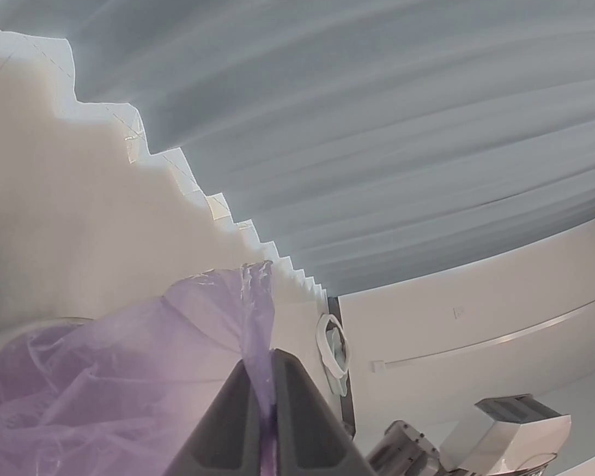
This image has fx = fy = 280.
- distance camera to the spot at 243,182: 75.0 centimeters
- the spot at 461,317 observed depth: 193.1 centimeters
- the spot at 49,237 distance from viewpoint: 33.6 centimeters
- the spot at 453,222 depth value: 119.0 centimeters
